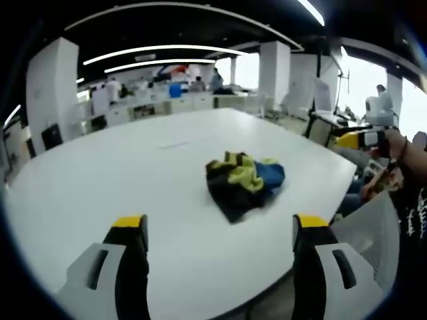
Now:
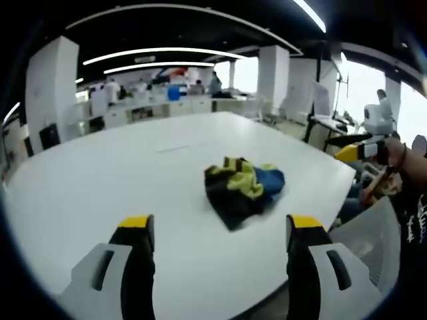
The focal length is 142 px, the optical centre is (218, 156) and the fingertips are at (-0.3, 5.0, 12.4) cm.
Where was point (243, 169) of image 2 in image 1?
[244, 163]
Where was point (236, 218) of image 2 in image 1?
[237, 210]
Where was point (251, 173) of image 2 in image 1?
[251, 167]
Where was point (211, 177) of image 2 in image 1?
[212, 171]
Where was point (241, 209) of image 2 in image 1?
[241, 203]
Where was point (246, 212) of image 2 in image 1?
[247, 206]
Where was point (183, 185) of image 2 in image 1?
[184, 181]
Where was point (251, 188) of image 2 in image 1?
[252, 182]
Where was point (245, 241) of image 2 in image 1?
[245, 235]
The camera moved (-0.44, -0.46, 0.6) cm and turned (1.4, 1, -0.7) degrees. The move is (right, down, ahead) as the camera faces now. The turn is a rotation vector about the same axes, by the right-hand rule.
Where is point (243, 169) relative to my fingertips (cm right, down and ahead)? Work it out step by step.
In image 1: (244, 163)
Lens distortion: small
Without the rotation = (244, 163) rotated by (-1.4, -1, 0.7) degrees = (241, 167)
Shift in x = 241 - 243 = -2 px, too small to triangulate
Estimated depth ≈ 33.7 cm
Right of the camera = (x - centre x) × depth / focal length = (243 - 218) × 33.7 / 142 = 5.9 cm
Down from the camera = (y - centre y) × depth / focal length = (169 - 156) × 33.7 / 142 = 3.1 cm
From the fingertips = (right, down, depth) - fingertips = (5.9, 3.1, 33.7) - (-0.3, 5.0, 12.4) = (6.2, -1.9, 21.3) cm
Between the fingers? no
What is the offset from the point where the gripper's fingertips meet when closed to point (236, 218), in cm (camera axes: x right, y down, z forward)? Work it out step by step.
In image 1: (237, 210)
Lens distortion: small
Without the rotation = (237, 210) rotated by (-1.4, -1, 0.7) degrees = (234, 214)
Shift in y = 214 - 218 = -4 px, too small to triangulate
Estimated depth ≈ 26.8 cm
Right of the camera ≈ 3.6 cm
Down from the camera ≈ 12.6 cm
From the fingertips = (right, down, depth) - fingertips = (3.6, 12.6, 26.8) - (-0.3, 5.0, 12.4) = (3.9, 7.6, 14.4) cm
Between the fingers? no
